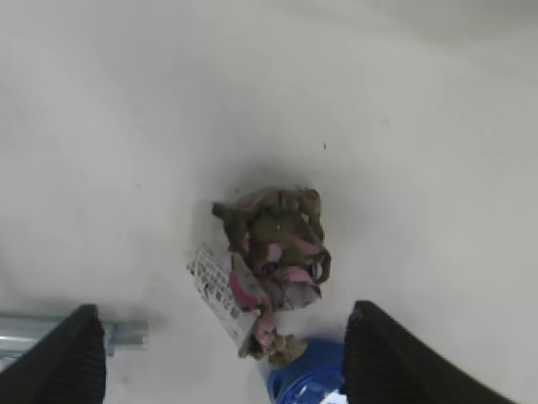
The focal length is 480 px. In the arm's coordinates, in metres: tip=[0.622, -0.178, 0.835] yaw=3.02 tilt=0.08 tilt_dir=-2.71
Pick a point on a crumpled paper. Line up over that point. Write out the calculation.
Crumpled paper: at (275, 260)
Where the gripper would land: (215, 273)
Offset right in the image ≈ 0.018 m
Offset up in the image ≈ 0.004 m
Image right, in the arm's axes = (cos(yaw), sin(yaw)) = (cos(3.02), sin(3.02)) = (-0.993, 0.121)
Image up, in the arm's axes = (-sin(yaw), cos(yaw)) = (-0.121, -0.993)
Move = offset right × image right + offset up × image up = 0.018 × (-0.993, 0.121) + 0.004 × (-0.121, -0.993) = (-0.018, -0.002) m
Target = tip + move = (0.622, -0.178) + (-0.018, -0.002) = (0.604, -0.180) m
Distance to move = √((-0.018)² + (-0.002)²) = 0.018 m
Lined up before the move (within 0.02 m)? 0.018 < 0.02, so yes
